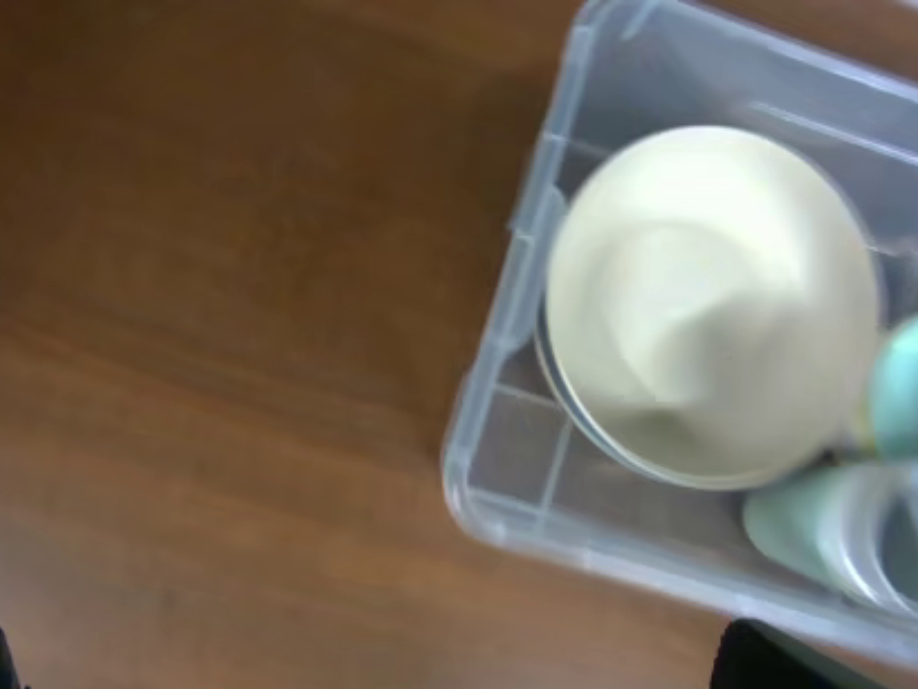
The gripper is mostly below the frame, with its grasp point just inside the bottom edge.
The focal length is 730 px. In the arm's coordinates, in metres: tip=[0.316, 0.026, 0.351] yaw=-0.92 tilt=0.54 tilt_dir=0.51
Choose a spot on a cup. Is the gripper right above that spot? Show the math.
Cup: at (898, 530)
Spot straight below the gripper: (322, 504)
Gap right in the image: about 0.297 m
Gap up in the image: about -0.006 m
Image right, in the arm's axes = (cos(yaw), sin(yaw)) = (cos(-0.92), sin(-0.92)) = (0.606, -0.796)
Image up, in the arm's axes = (-sin(yaw), cos(yaw)) = (0.796, 0.606)
Move = gap right * image right + gap up * image up = 0.297 * (0.606, -0.796) + (-0.006) * (0.796, 0.606) = (0.175, -0.240) m
Target = tip + move = (0.316, 0.026) + (0.175, -0.240) = (0.491, -0.214) m
Distance to move = sqrt(0.175^2 + (-0.240)^2) = 0.297 m
Lined up (within 0.02 m)? 0.297 >= 0.02, so no
